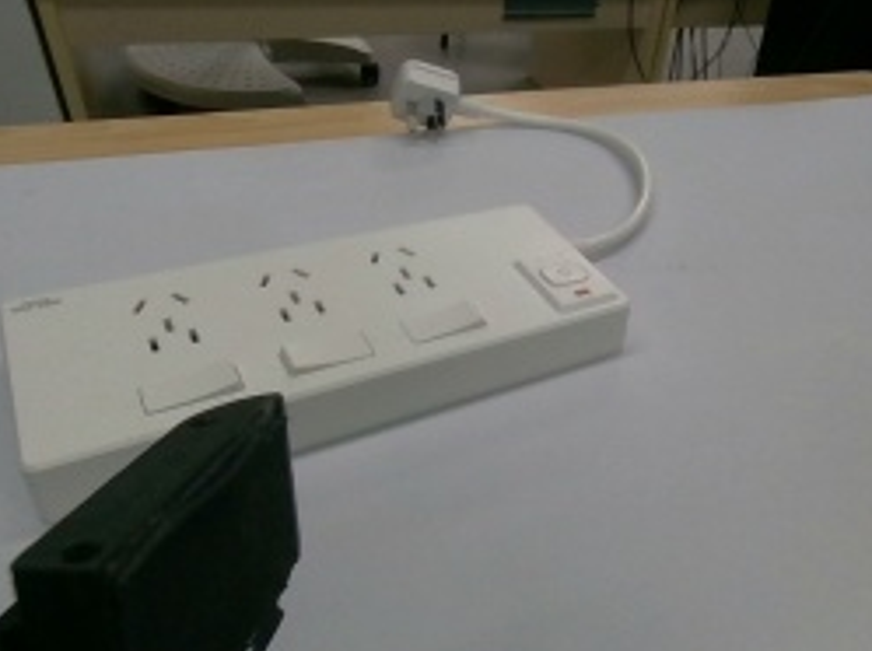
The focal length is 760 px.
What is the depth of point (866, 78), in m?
0.703
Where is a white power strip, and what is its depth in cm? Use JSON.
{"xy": [383, 323], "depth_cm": 27.7}
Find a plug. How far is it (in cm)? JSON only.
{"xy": [425, 89], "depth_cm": 43.4}
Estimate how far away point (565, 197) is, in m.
0.416
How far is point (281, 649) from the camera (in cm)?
20.7
